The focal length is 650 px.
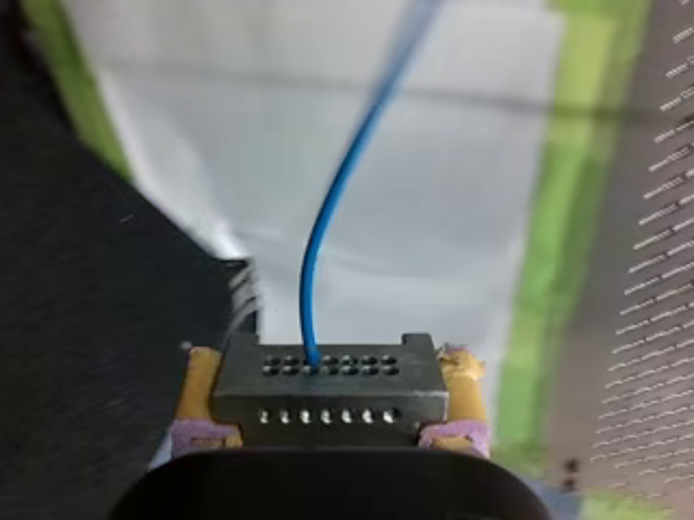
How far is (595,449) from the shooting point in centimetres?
57.4

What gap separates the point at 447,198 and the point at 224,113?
0.19 m

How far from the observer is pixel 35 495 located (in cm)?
49.2

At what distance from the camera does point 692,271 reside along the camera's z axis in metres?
0.43

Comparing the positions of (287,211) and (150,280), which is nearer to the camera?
(287,211)

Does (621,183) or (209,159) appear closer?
(621,183)

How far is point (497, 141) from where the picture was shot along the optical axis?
1.420 ft

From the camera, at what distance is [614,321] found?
0.48 metres

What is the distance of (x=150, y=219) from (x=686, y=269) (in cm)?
45.5

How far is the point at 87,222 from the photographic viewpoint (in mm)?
586

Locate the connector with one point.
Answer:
[326, 382]

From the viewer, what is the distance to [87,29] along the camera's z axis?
1.721 ft

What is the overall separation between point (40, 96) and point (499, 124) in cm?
41.1

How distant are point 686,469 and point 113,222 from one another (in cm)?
54.1

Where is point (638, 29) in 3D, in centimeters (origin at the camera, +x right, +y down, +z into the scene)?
(15.4, -12.2, 35.6)

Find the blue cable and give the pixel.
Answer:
[315, 250]

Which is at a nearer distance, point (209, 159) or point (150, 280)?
point (209, 159)

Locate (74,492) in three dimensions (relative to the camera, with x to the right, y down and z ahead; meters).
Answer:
(-0.219, 0.188, 0.515)

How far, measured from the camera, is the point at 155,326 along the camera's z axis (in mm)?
605
